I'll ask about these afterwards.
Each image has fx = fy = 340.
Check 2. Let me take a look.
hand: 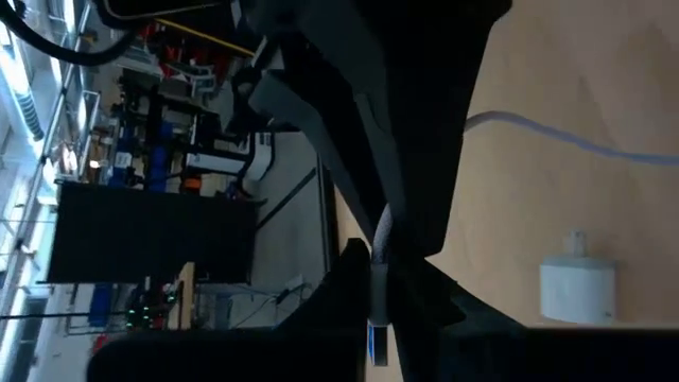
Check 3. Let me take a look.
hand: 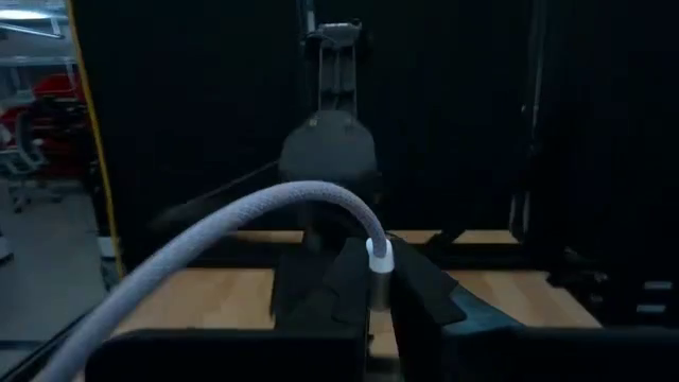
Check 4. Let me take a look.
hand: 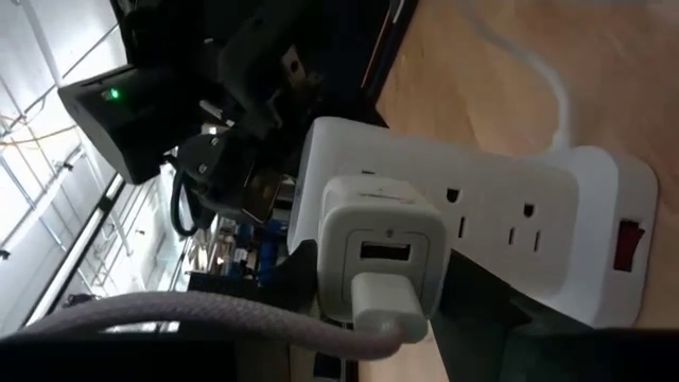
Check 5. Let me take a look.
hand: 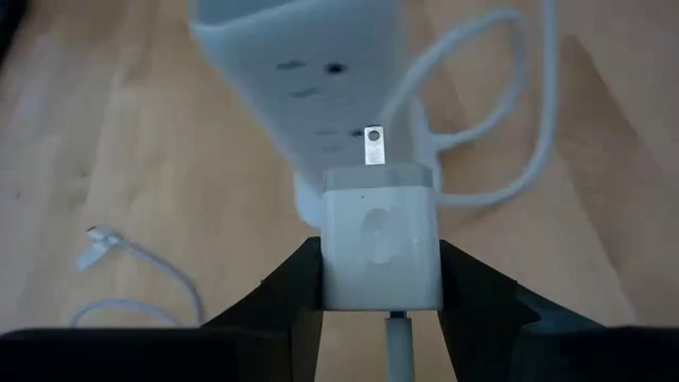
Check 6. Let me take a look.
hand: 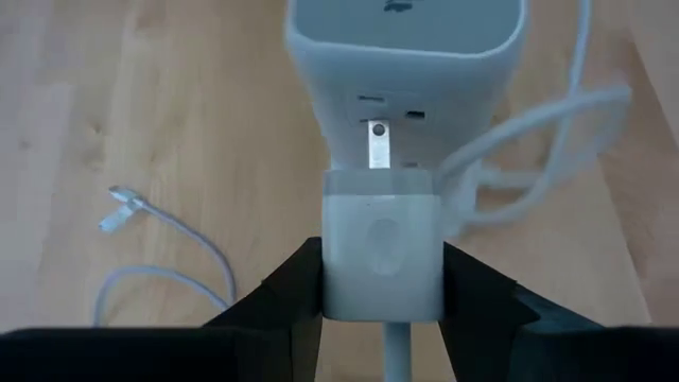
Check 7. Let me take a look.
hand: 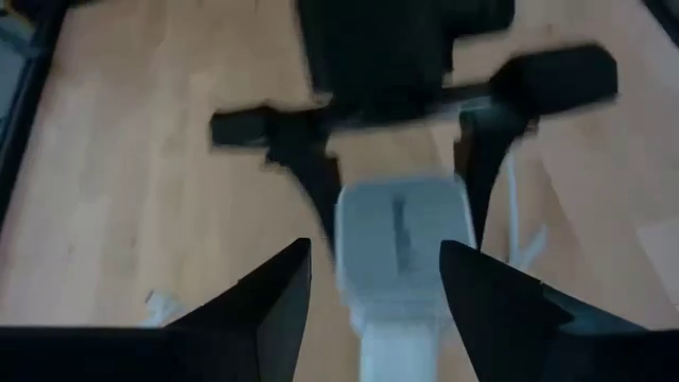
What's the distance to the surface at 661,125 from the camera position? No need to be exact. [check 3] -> roughly 0.6 m
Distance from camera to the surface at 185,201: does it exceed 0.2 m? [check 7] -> yes
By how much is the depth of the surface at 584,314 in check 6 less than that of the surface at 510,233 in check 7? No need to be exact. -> 0.1 m
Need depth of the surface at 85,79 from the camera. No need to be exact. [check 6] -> roughly 0.3 m
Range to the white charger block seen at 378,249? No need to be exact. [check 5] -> roughly 0.1 m
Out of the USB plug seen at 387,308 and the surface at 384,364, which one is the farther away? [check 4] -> the surface at 384,364
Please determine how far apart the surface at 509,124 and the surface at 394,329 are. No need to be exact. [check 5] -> roughly 0.2 m
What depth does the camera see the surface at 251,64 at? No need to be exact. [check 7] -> roughly 0.4 m
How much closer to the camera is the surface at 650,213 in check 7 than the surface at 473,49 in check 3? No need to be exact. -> 0.9 m
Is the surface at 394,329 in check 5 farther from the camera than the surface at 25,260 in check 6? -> no
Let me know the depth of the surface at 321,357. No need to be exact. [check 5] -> roughly 0.2 m
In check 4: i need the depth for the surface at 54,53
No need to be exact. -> roughly 2.8 m
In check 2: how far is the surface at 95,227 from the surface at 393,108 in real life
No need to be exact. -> roughly 3.0 m
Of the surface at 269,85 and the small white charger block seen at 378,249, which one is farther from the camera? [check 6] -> the surface at 269,85
